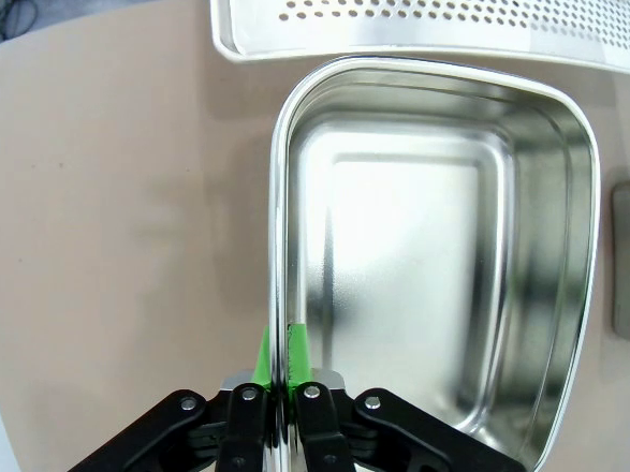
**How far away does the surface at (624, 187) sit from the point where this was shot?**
I'd estimate 30.6 centimeters.

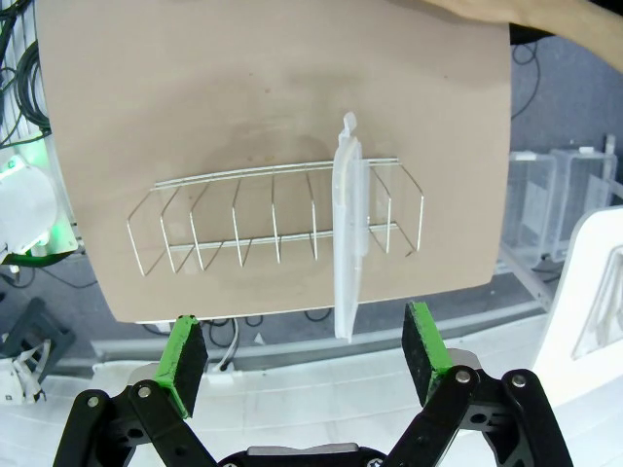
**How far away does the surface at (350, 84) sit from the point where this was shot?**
I'd estimate 37.0 centimeters.

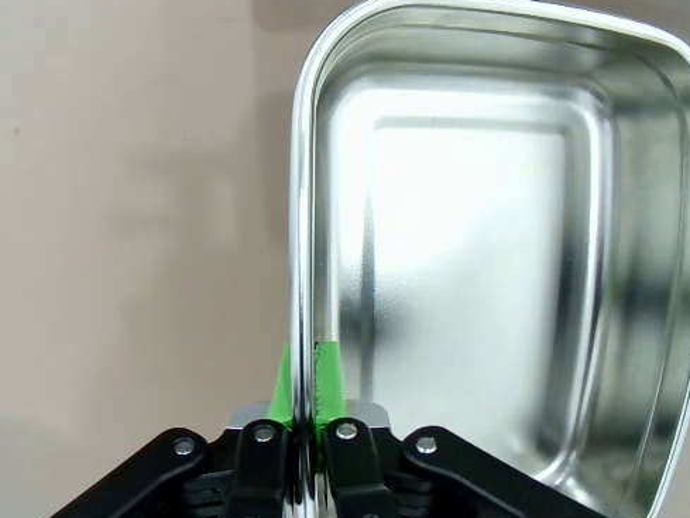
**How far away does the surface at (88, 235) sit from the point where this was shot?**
I'd estimate 28.7 centimeters.

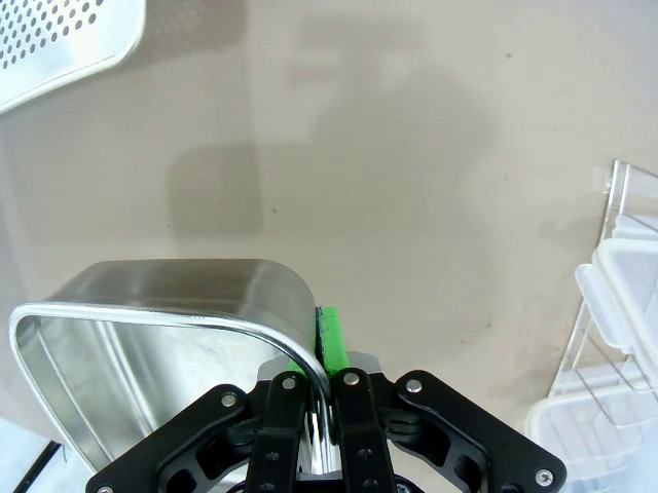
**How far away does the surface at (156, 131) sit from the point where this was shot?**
I'd estimate 23.9 centimeters.

